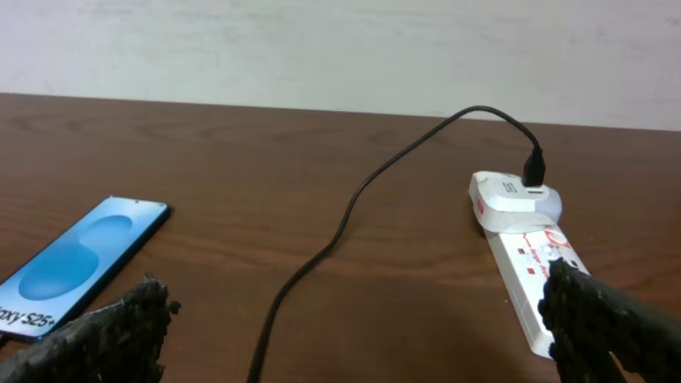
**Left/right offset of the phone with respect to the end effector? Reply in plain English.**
From here, 22.1 centimetres to the left.

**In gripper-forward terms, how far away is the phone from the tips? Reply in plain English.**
That'd be 15.3 centimetres.

